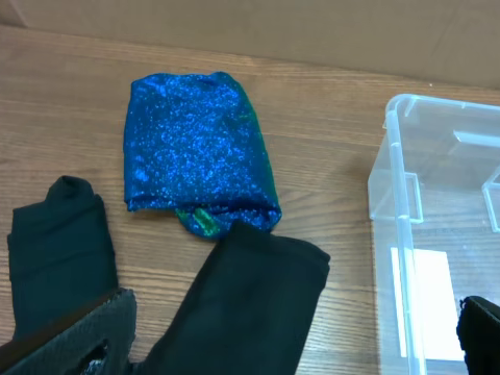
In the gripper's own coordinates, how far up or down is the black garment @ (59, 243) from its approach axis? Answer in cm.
13.1 down

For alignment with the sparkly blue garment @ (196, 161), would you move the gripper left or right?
left

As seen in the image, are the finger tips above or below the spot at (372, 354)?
above

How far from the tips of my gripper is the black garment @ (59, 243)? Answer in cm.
35.1

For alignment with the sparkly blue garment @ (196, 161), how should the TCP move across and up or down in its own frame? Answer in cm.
11.4 left, 7.2 down

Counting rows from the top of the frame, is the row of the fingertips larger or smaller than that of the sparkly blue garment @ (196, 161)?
larger

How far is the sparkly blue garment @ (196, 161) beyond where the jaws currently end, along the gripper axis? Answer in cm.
29.1

